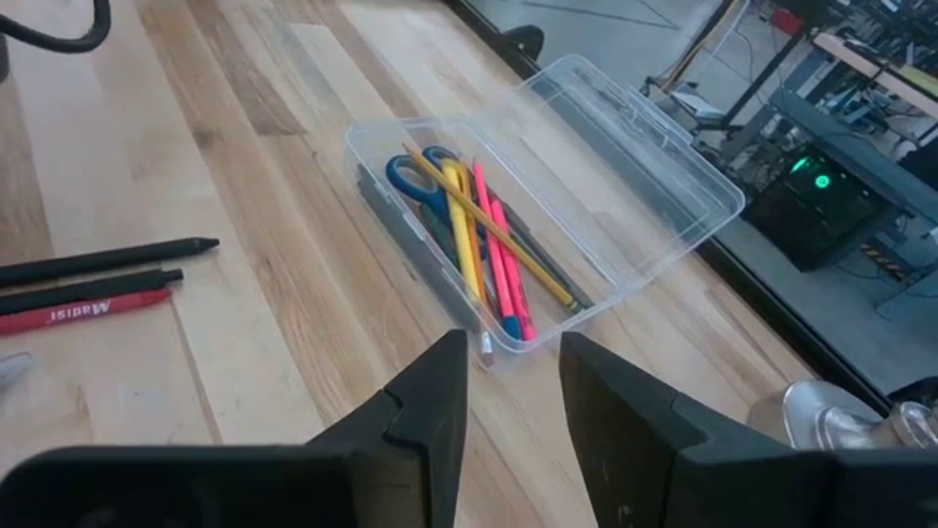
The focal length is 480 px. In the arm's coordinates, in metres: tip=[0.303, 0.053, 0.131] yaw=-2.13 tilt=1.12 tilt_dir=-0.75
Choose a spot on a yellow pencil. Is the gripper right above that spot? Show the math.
Yellow pencil: pixel (455, 195)
Where the gripper would land: (369, 515)
Offset right in the image ≈ 0.031 m
Offset up in the image ≈ 0.224 m
Image right, in the arm's axes = (cos(yaw), sin(yaw)) = (cos(-2.13), sin(-2.13)) = (-0.531, -0.848)
Image up, in the arm's axes = (-sin(yaw), cos(yaw)) = (0.848, -0.531)
Move = offset right × image right + offset up × image up = 0.031 × (-0.531, -0.848) + 0.224 × (0.848, -0.531) = (0.173, -0.145) m
New position = tip + move = (0.303, 0.053) + (0.173, -0.145) = (0.476, -0.092) m
Distance to move = √(0.173² + (-0.145)²) = 0.226 m
Lined up (within 0.02 m)? 0.226 ≥ 0.02, so no
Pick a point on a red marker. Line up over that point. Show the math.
Red marker: pixel (79, 310)
Where the gripper would land: (369, 515)
Offset right in the image ≈ -0.153 m
Offset up in the image ≈ 0.077 m
Image right, in the arm's axes = (cos(yaw), sin(yaw)) = (cos(-2.13), sin(-2.13)) = (-0.531, -0.848)
Image up, in the arm's axes = (-sin(yaw), cos(yaw)) = (0.848, -0.531)
Move = offset right × image right + offset up × image up = -0.153 × (-0.531, -0.848) + 0.077 × (0.848, -0.531) = (0.147, 0.089) m
New position = tip + move = (0.303, 0.053) + (0.147, 0.089) = (0.450, 0.142) m
Distance to move = √(0.147² + 0.089²) = 0.172 m
Already lined up (within 0.02 m)? 0.172 ≥ 0.02, so no
